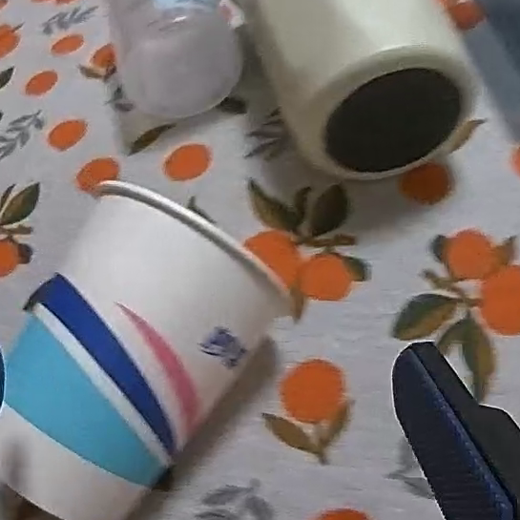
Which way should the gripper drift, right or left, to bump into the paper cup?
left

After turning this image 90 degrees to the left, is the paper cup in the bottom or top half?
bottom

